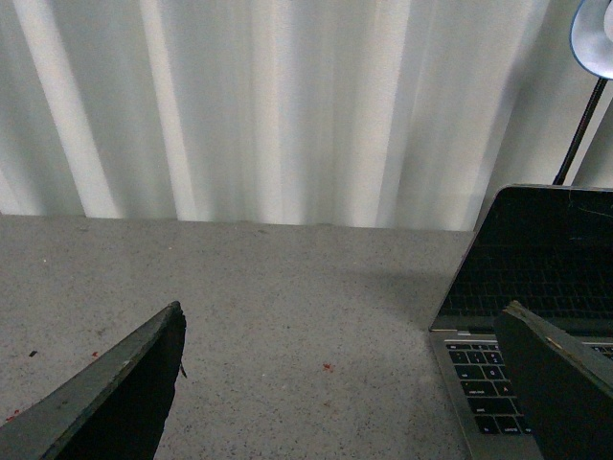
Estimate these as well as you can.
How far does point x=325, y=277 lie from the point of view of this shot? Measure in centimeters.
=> 52.4
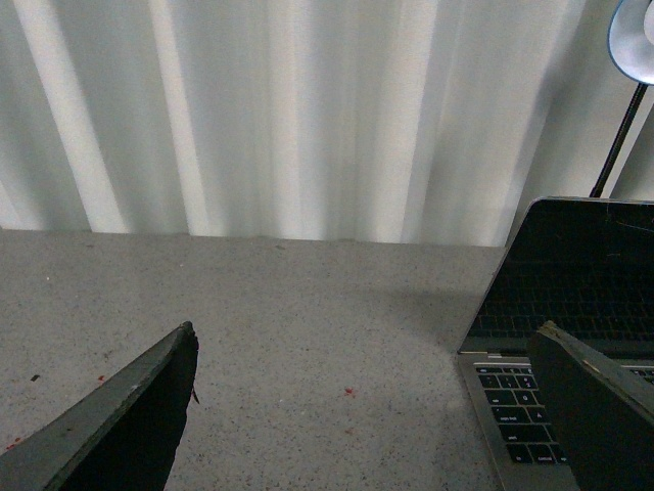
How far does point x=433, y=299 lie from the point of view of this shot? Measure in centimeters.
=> 52.8
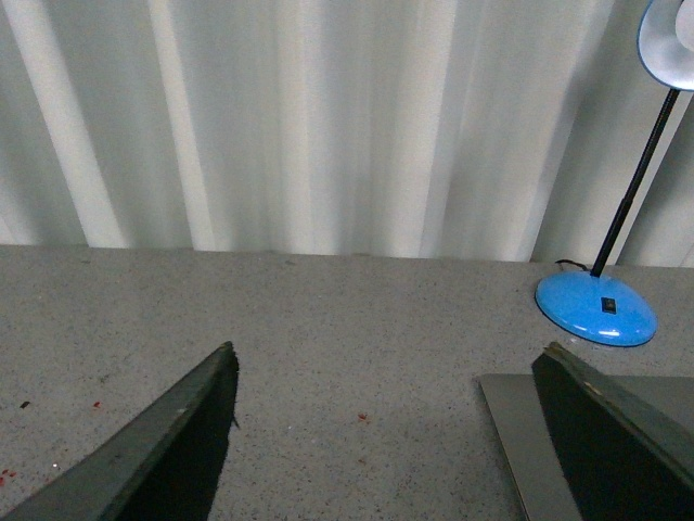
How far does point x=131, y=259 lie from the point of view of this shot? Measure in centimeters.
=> 59.9
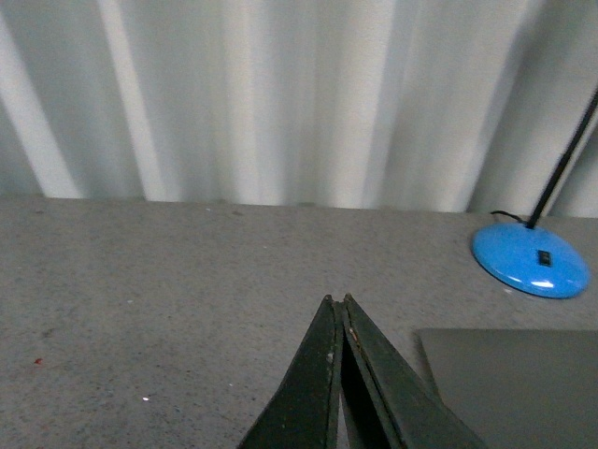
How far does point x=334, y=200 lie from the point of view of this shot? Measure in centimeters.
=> 57.7
